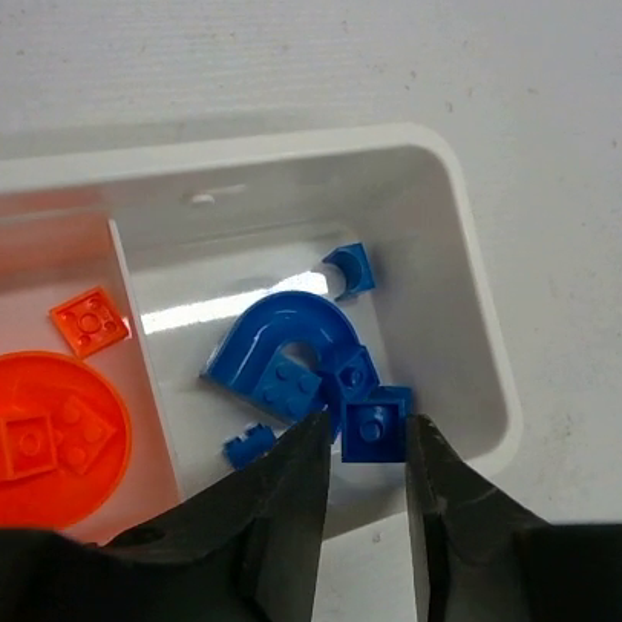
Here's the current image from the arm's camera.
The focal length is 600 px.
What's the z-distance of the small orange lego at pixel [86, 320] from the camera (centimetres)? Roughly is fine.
The depth is 18 centimetres.
